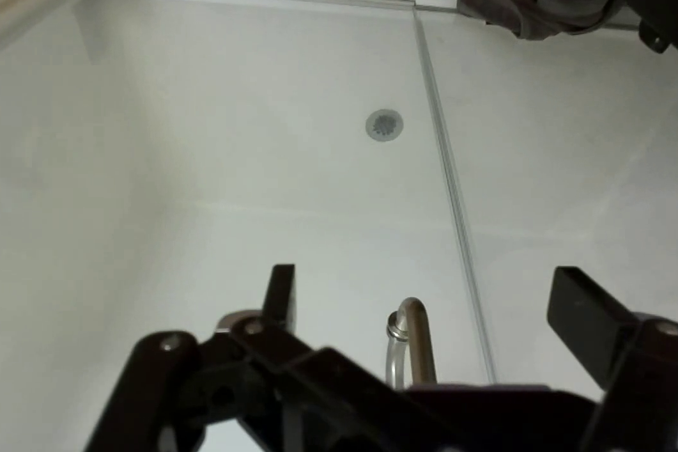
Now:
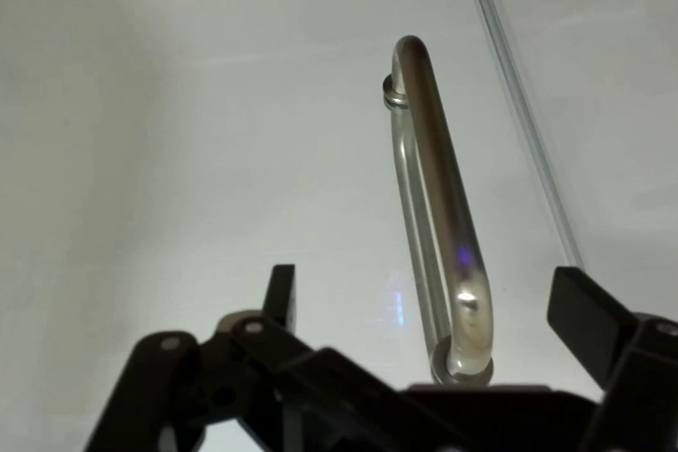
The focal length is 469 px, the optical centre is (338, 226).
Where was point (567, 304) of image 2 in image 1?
on the gripper
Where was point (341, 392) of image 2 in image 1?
on the gripper
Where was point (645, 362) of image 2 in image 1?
on the gripper
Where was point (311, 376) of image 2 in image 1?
on the gripper
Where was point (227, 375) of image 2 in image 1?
on the gripper
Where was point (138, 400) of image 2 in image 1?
on the gripper
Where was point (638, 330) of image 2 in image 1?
on the gripper
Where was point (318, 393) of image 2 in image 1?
on the gripper
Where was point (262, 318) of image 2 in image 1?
on the gripper
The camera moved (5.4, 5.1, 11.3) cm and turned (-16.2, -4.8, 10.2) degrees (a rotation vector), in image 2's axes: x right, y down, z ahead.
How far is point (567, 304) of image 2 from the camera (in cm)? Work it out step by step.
Match in image 1: it moves with the camera, so can't triangulate
Depth: about 15.0 cm
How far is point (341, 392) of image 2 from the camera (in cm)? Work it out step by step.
Match in image 1: it moves with the camera, so can't triangulate
Depth: about 8.6 cm
